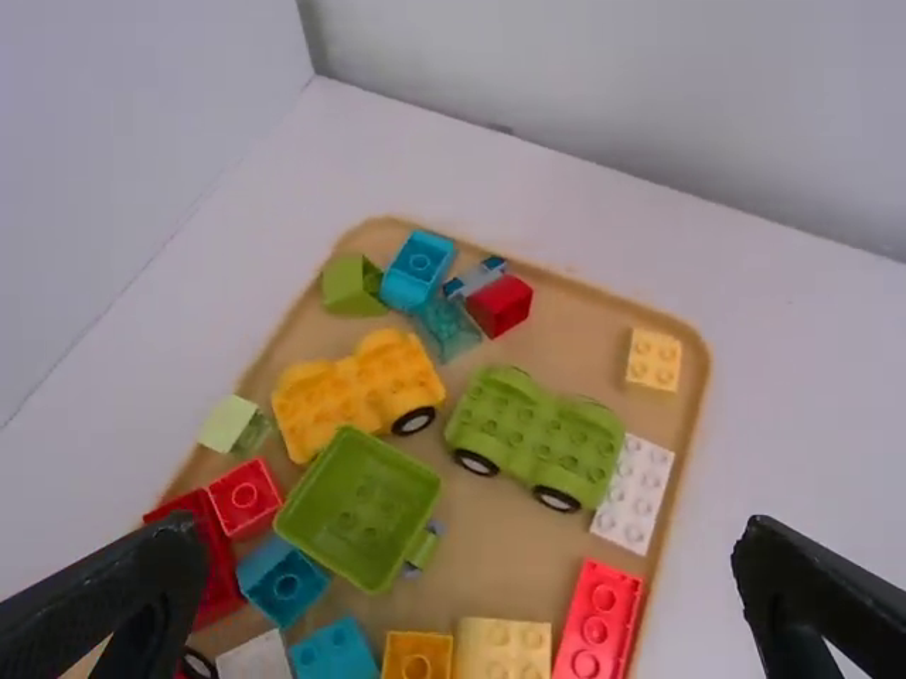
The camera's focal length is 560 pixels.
**Is the open green box's width under 10 centimeters?**
yes

**which is deeper the open green box or the small red block**
Of the open green box and the small red block, the one sitting further away is the small red block.

**Find the real distance, not the image one, between the open green box @ (357, 507) and the small red block @ (499, 303). In centimetres, please.**
Taking depth into account, the open green box and the small red block are 15.0 centimeters apart.

